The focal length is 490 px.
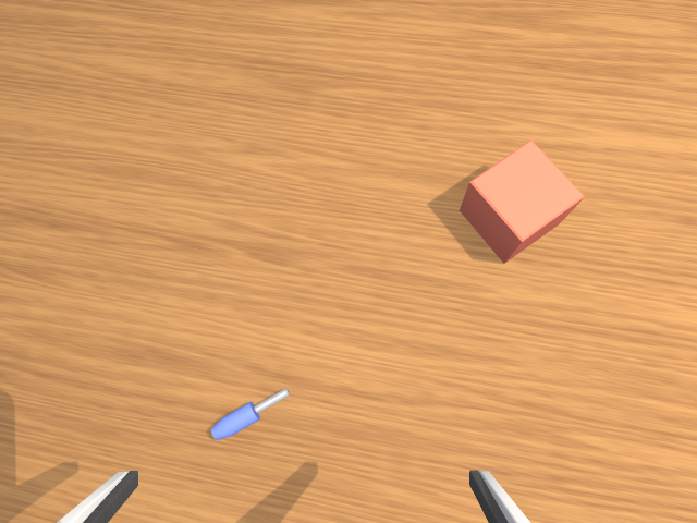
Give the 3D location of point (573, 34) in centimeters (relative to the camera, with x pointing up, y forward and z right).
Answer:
(13.4, 28.9, 13.2)

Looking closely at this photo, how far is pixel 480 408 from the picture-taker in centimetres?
23.4

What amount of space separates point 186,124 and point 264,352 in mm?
144

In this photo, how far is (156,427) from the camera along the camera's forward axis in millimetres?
243

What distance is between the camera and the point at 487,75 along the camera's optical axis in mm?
285

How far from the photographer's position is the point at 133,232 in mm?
274

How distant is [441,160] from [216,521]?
21.5 centimetres

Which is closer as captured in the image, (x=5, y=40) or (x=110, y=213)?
(x=110, y=213)

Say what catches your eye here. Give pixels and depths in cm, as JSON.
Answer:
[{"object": "plug", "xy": [244, 416], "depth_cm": 23.2}, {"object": "block", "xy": [518, 201], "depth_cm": 22.3}]

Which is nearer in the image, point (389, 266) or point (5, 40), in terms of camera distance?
point (389, 266)

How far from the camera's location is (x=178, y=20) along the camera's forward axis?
314 mm

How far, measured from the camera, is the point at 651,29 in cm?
28.6

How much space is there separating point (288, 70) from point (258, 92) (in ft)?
0.074

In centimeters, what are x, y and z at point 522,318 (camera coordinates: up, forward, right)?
(-2.8, 24.4, 8.7)

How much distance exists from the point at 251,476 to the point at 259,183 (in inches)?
6.01

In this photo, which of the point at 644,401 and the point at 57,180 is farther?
the point at 57,180

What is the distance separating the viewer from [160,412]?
0.804 ft

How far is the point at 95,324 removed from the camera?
26.1 cm
